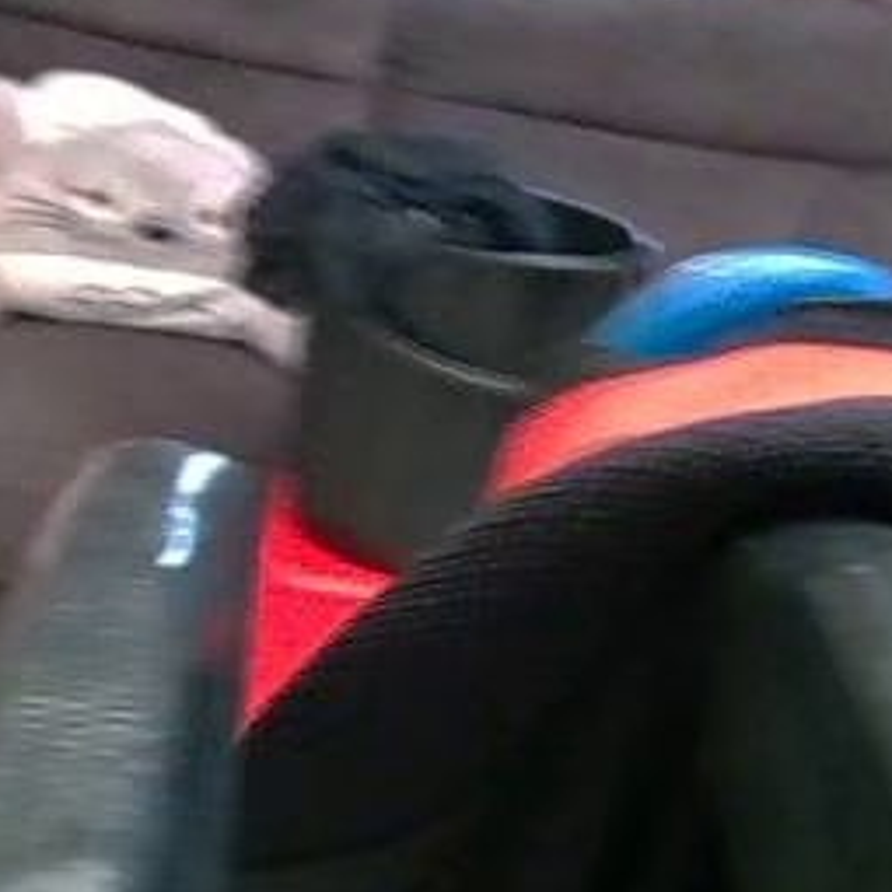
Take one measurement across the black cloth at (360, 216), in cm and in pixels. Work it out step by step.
Real size ≈ 20.1 cm
Endpoints: (251, 250), (502, 172)
Size in the image = √((502 − 251)² + (250 − 172)²) = 263 px
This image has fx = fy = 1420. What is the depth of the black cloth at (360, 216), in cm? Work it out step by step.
Depth = focal length × real size ÷ size in the image = 1420 × 20.1 ÷ 263 = 108.5 cm
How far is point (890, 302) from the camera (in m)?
0.15
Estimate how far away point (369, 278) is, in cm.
103.5
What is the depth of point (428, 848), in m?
0.10
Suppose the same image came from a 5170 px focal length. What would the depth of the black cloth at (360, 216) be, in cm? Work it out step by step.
Depth = focal length × real size ÷ size in the image = 5170 × 20.1 ÷ 263 = 395.1 cm
